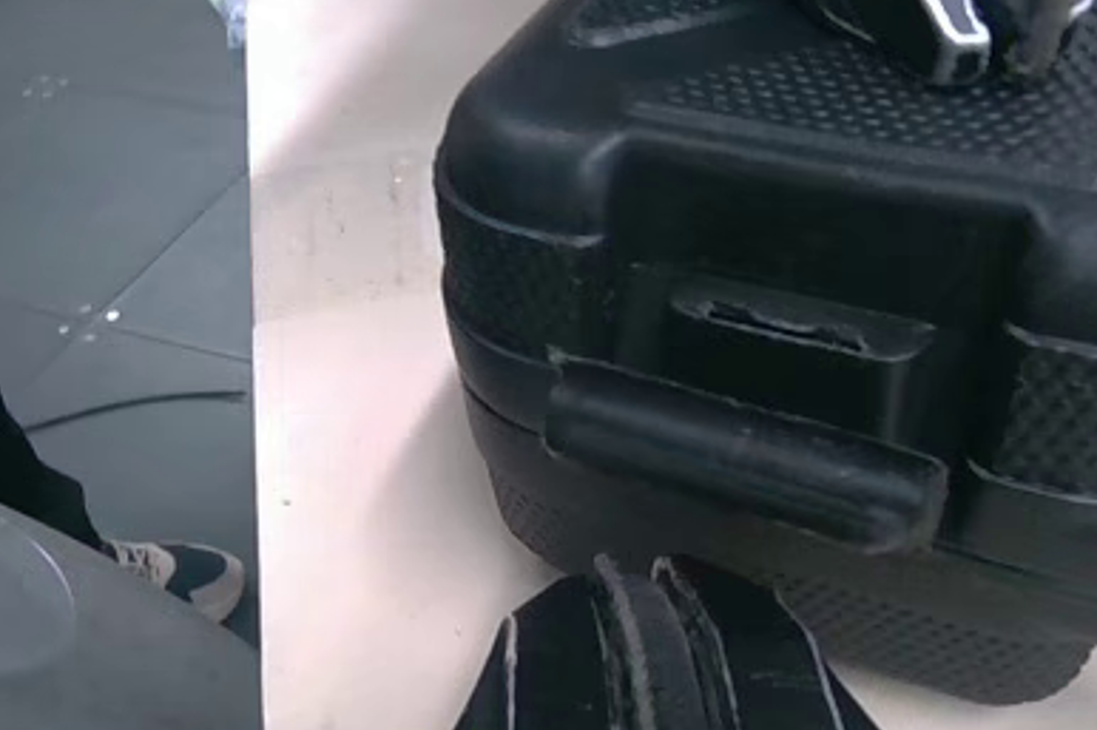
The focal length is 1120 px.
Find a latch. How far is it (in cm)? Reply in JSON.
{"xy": [757, 438], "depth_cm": 8.6}
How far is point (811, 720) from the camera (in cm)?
6.7
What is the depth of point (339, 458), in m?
0.145
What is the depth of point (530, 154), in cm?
8.6
